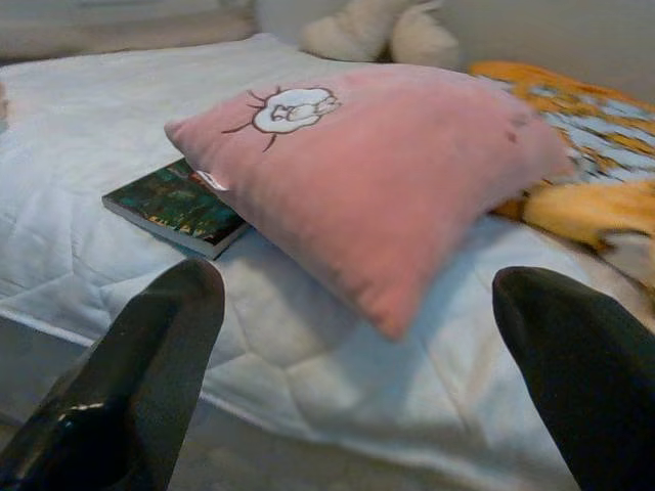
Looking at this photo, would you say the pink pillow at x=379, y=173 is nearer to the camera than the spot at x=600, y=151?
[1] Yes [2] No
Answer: [1] Yes
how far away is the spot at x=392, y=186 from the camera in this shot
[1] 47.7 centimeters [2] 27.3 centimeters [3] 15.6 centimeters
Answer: [2] 27.3 centimeters
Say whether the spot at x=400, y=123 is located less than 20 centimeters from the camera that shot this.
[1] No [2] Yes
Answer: [1] No
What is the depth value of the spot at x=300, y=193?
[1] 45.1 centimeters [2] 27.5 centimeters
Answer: [2] 27.5 centimeters
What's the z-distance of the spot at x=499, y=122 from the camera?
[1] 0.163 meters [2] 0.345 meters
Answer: [2] 0.345 meters
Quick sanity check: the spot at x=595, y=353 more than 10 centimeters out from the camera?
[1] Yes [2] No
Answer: [2] No
